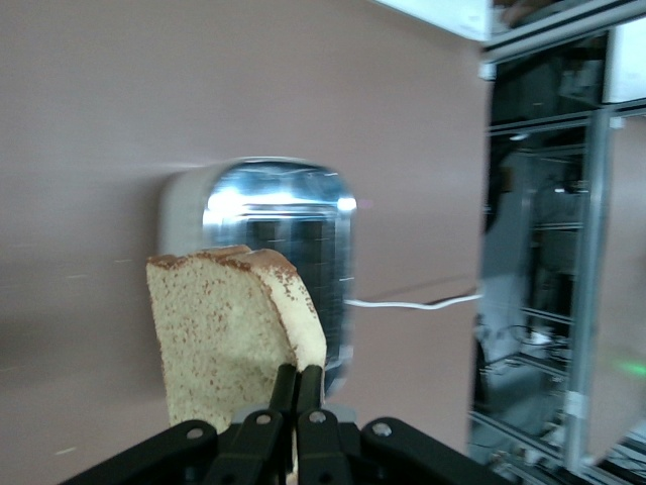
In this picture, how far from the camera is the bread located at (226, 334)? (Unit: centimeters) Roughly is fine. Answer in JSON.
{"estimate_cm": 18}
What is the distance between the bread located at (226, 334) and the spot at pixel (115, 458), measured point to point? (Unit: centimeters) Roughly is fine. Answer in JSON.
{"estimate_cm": 9}
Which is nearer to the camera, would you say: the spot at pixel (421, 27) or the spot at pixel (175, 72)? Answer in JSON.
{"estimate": "spot at pixel (175, 72)"}
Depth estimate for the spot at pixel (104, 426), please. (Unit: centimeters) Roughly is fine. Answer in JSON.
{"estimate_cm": 45}
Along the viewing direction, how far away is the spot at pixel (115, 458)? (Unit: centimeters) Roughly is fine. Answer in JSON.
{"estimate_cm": 10}
